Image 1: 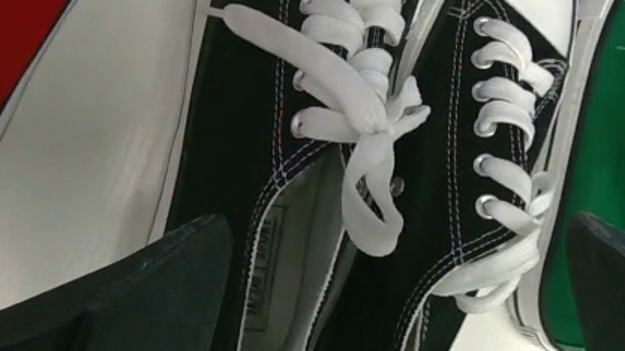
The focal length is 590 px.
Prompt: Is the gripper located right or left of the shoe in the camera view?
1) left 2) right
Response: 1

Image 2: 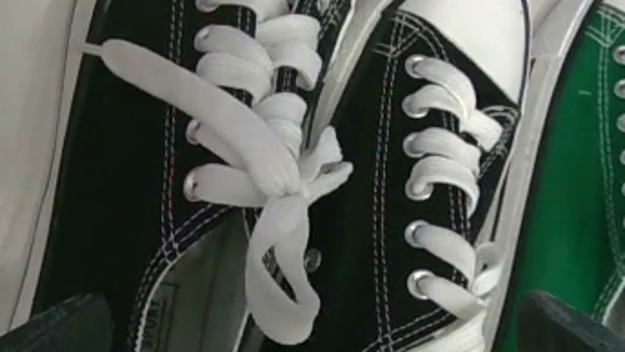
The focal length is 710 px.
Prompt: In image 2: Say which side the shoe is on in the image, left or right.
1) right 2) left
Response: 1

